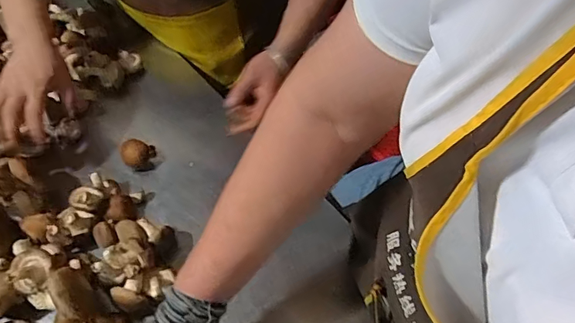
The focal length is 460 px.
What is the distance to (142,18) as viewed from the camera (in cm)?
74.6

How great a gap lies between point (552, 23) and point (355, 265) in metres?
0.422

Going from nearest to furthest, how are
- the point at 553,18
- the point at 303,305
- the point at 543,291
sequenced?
the point at 553,18 → the point at 543,291 → the point at 303,305

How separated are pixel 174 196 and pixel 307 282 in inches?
8.62

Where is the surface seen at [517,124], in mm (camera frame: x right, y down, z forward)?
(103, -17, 209)

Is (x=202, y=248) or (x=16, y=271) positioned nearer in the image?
(x=202, y=248)

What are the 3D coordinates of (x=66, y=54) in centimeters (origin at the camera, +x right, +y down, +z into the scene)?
(-33.9, -16.4, 71.0)

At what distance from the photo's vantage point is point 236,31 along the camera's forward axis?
75.8cm

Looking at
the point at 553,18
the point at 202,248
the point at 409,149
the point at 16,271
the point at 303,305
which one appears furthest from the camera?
the point at 303,305

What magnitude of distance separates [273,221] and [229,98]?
0.860 ft

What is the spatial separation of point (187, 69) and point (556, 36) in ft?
2.308

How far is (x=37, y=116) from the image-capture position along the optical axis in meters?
0.601

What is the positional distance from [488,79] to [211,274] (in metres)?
0.291

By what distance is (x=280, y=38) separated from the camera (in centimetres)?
63.8

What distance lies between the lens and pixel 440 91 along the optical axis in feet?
0.836

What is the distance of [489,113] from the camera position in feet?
0.763

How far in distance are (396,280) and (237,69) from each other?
51.2cm

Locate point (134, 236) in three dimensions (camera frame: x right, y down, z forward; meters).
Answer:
(-0.185, 0.090, 0.558)

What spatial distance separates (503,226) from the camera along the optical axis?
0.799ft

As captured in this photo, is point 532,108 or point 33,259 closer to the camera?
point 532,108

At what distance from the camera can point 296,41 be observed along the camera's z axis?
0.640 m

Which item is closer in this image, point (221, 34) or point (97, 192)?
point (97, 192)

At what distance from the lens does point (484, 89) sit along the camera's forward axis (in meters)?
0.231
